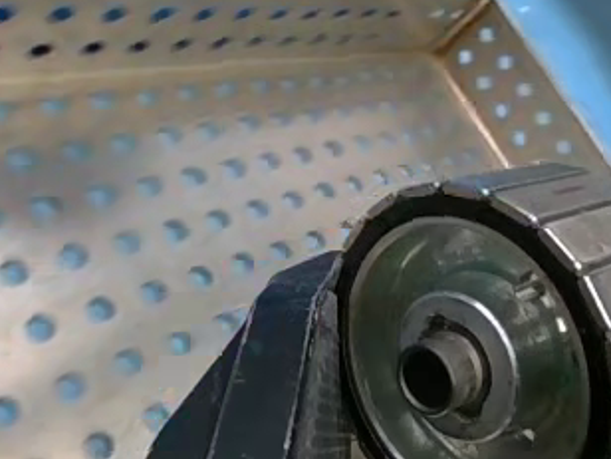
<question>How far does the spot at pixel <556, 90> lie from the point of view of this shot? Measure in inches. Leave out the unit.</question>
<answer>12.1</answer>
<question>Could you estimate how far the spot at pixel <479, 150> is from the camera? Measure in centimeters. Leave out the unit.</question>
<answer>31.9</answer>
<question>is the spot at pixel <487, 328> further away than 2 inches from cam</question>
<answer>yes</answer>
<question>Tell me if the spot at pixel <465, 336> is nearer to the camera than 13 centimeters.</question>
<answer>yes</answer>
